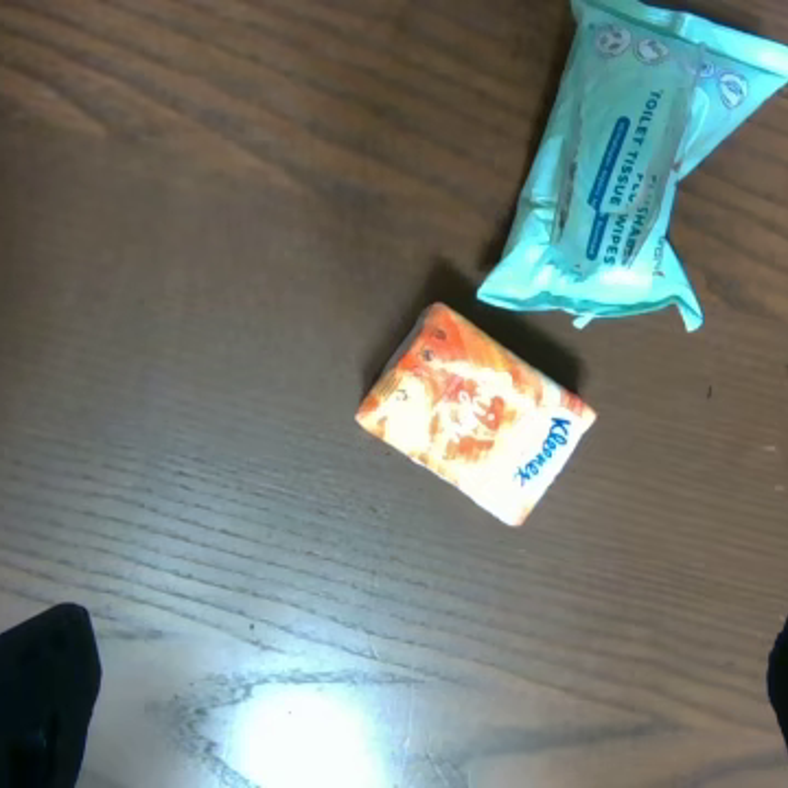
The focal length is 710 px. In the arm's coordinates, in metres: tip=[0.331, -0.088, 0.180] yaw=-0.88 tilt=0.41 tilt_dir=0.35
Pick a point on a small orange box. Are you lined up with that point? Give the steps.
Small orange box: at (465, 408)
Spot straight below the gripper: (359, 448)
Error right in the picture ≈ 0.037 m
Error up in the picture ≈ 0.019 m
Picture right, in the arm's axes = (cos(yaw), sin(yaw)) = (cos(-0.88), sin(-0.88)) = (0.637, -0.771)
Picture up, in the arm's axes = (-sin(yaw), cos(yaw)) = (0.771, 0.637)
Move = error right × picture right + error up × picture up = 0.037 × (0.637, -0.771) + 0.019 × (0.771, 0.637) = (0.038, -0.016) m
New position = tip + move = (0.331, -0.088) + (0.038, -0.016) = (0.369, -0.104) m
Length of the move = √(0.038² + (-0.016)²) = 0.041 m
Lined up (within 0.02 m)? 0.041 ≥ 0.02, so no
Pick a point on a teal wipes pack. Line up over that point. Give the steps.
Teal wipes pack: at (670, 77)
Spot straight below the gripper: (359, 448)
Error right in the picture ≈ 0.104 m
Error up in the picture ≈ 0.133 m
Picture right, in the arm's axes = (cos(yaw), sin(yaw)) = (cos(-0.88), sin(-0.88)) = (0.637, -0.771)
Picture up, in the arm's axes = (-sin(yaw), cos(yaw)) = (0.771, 0.637)
Move = error right × picture right + error up × picture up = 0.104 × (0.637, -0.771) + 0.133 × (0.771, 0.637) = (0.169, 0.005) m
New position = tip + move = (0.331, -0.088) + (0.169, 0.005) = (0.500, -0.083) m
Length of the move = √(0.169² + 0.005²) = 0.169 m
Lined up before the move (within 0.02 m)? 0.169 ≥ 0.02, so no
